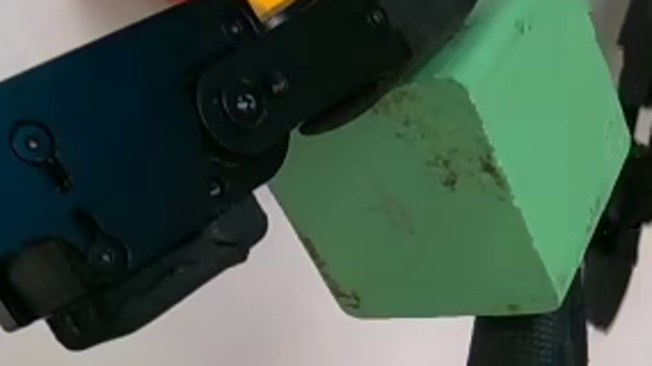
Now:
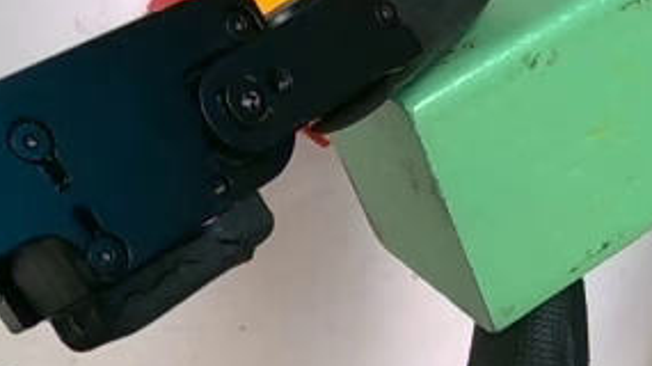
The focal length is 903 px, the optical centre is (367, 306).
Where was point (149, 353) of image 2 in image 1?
hidden
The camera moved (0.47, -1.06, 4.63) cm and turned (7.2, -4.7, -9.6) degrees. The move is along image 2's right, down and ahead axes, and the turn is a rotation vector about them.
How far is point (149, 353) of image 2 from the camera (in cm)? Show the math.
In image 1: hidden, so can't triangulate
Depth by eye ~ 29.8 cm
